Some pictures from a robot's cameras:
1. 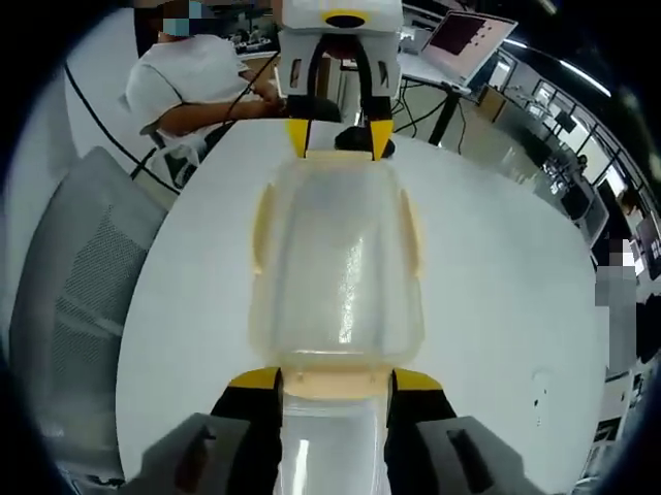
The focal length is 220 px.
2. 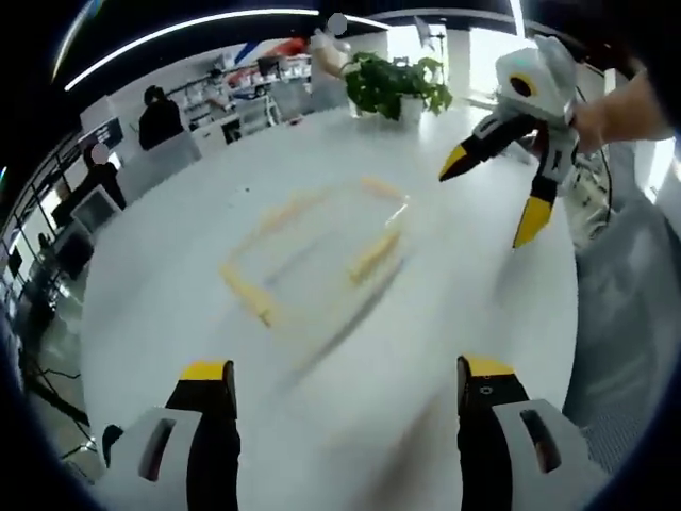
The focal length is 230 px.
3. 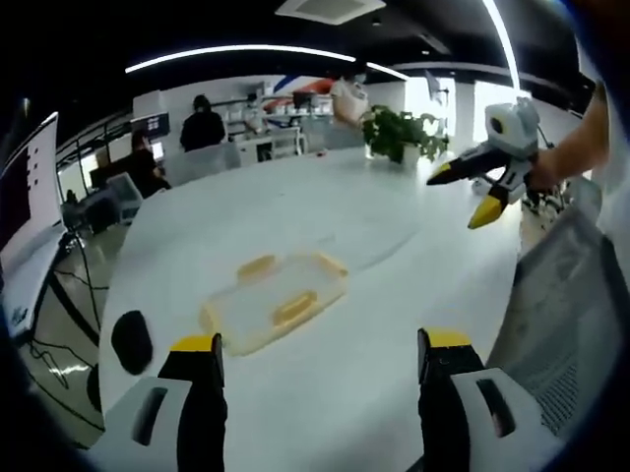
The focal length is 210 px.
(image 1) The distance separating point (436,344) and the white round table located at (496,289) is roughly 0.138 meters.
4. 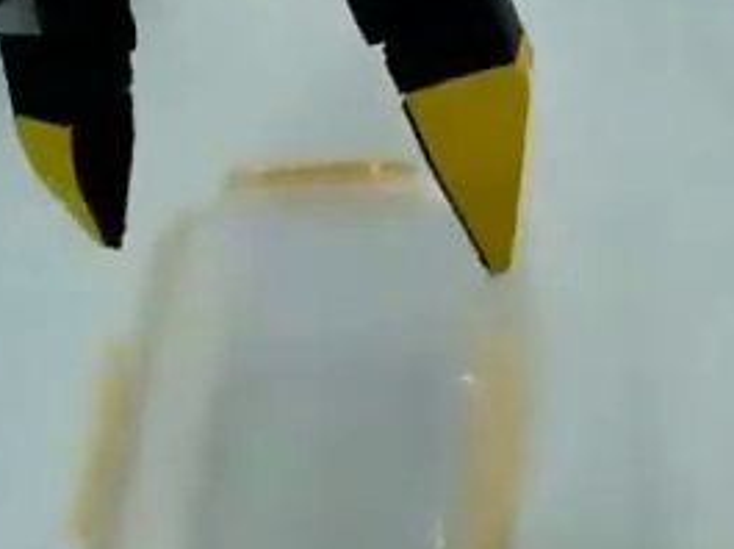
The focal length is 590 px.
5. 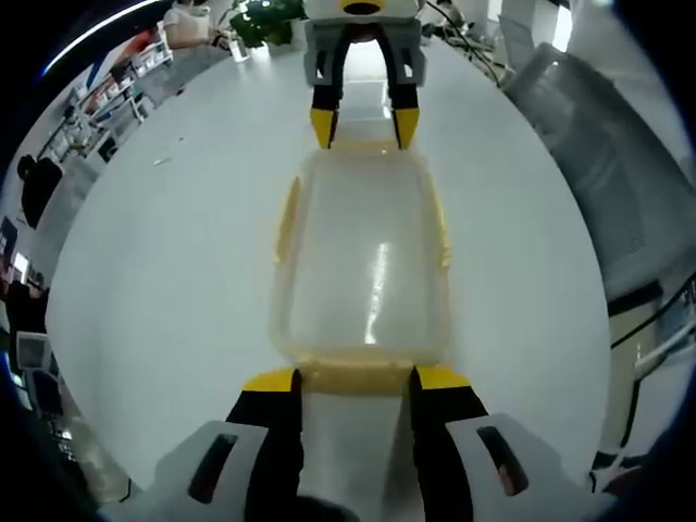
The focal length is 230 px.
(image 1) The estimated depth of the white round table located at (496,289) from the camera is 0.246 meters.
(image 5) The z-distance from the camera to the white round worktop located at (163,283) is 0.160 meters.
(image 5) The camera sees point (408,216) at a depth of 0.168 meters.
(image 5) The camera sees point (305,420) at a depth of 0.113 meters.
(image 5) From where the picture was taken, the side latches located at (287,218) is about 0.176 meters away.
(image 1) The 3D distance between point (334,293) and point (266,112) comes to 0.705 meters.
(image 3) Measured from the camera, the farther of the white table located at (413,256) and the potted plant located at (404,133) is the potted plant.
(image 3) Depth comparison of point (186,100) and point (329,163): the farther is point (186,100).
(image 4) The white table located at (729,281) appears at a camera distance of 0.205 meters.
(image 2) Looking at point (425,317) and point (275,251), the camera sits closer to point (425,317).
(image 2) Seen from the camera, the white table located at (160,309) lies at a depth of 0.226 meters.
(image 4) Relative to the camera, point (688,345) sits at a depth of 0.197 meters.
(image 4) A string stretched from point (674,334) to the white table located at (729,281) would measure 0.036 meters.
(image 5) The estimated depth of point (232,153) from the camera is 0.229 meters.
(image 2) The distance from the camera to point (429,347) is 0.177 meters.
